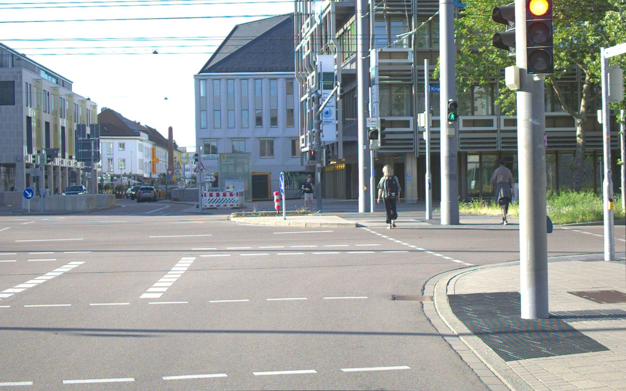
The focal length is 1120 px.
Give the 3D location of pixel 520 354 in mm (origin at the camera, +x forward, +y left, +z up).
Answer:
(9327, -1749, -1349)

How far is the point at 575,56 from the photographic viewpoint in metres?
56.3

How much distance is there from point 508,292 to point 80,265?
26.1 feet

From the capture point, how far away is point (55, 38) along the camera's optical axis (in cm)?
3375

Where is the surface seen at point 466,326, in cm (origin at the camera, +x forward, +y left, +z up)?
(1117, -155, -134)

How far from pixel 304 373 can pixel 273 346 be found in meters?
1.36

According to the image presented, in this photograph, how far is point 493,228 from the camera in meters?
27.7

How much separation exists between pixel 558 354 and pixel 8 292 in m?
7.79

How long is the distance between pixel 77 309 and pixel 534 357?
5516mm

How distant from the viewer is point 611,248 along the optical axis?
2253 centimetres

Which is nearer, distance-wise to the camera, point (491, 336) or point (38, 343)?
point (38, 343)

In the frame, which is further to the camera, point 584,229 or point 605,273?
point 584,229

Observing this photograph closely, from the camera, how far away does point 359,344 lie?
1006 centimetres

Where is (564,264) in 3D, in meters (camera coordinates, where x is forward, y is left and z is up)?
(18.37, -4.17, -1.19)

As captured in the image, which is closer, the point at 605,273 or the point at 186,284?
the point at 186,284

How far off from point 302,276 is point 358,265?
2.11m

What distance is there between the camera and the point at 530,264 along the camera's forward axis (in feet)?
61.2

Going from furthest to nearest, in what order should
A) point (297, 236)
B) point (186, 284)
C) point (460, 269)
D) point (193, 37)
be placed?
point (193, 37) → point (297, 236) → point (460, 269) → point (186, 284)

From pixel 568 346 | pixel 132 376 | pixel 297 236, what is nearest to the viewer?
pixel 132 376

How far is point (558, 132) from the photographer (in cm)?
6656

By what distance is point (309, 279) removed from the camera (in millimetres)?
15867

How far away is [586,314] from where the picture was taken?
11735mm

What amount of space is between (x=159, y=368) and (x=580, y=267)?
1024 centimetres
